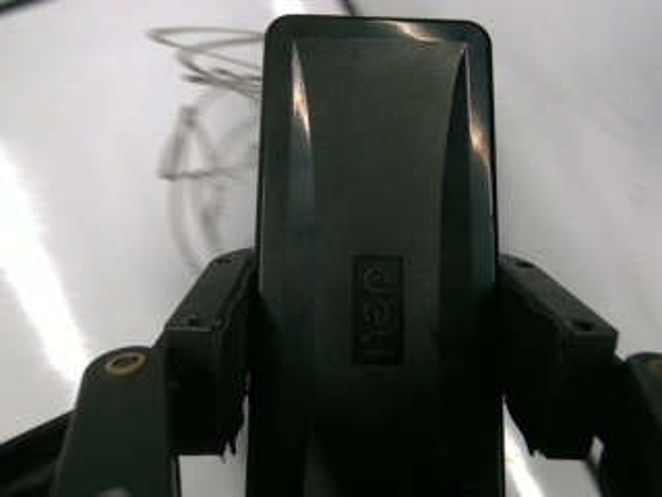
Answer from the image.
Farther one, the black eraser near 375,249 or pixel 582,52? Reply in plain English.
Pixel 582,52 sits farther back.
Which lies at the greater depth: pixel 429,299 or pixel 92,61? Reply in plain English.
It's pixel 92,61.
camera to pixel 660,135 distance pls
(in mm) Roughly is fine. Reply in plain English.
I'd estimate 145mm.
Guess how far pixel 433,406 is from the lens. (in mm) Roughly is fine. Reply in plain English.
Pixel 433,406 sits about 76mm away.
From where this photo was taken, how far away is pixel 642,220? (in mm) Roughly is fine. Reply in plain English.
Roughly 139mm.
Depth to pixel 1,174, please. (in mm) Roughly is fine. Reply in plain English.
Its depth is about 107mm.
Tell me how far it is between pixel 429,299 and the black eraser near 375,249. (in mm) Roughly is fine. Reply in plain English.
Roughly 13mm.
